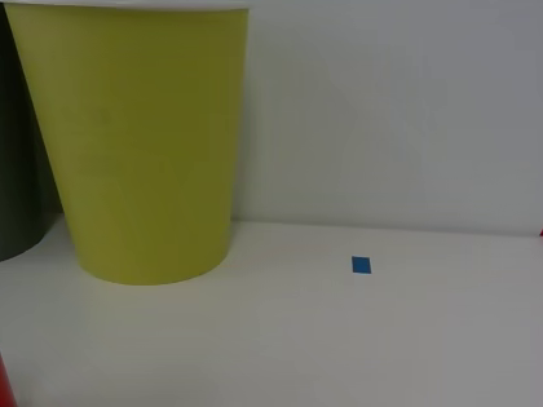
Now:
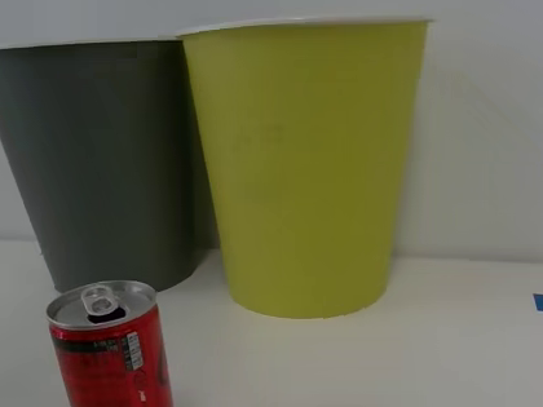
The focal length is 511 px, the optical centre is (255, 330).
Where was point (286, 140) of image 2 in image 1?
[116, 118]
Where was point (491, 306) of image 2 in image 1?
[316, 270]
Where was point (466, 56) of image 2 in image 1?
[293, 37]
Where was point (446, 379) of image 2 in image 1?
[266, 338]
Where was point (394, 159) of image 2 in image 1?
[224, 137]
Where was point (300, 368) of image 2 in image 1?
[139, 334]
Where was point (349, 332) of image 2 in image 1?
[188, 298]
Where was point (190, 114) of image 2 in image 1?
[26, 77]
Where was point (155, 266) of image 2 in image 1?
out of view
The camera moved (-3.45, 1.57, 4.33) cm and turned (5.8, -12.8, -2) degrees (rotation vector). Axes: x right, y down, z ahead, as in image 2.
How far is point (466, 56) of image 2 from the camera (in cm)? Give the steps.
In image 1: (293, 37)
Lens distortion: too large to triangulate
Depth by eye: about 46.3 cm
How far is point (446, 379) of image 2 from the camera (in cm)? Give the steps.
In image 1: (266, 338)
Lens distortion: small
With the camera's turn undone = (266, 338) rotated by (-5.8, 12.8, 2) degrees = (382, 394)
Parallax in x = 382 - 446 = -64 px
Pixels from centre = 382 - 255 = 127 px
Depth = (focal length * move right - pixels from centre * move ahead) / parallax = (511 * (-3.45) - 127 * 4.33) / (-64) = (-1762.95 - 549.91) / (-64) = -2312.86 / (-64) = 36.1 cm
